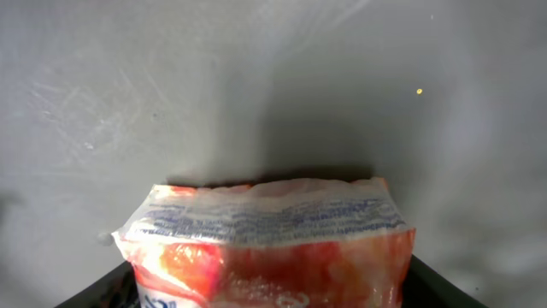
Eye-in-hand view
### Looking at this photo, what's the depth of the spot at pixel [263, 32]?
about 7.4 cm

### Depth reading at the spot at pixel [383, 161]?
about 8.5 cm

### I'd like the distance from the camera to the spot at pixel [308, 49].
about 7.5 cm

### quick q: the spot at pixel [13, 170] under 5 cm from the cam? (yes/no)
no

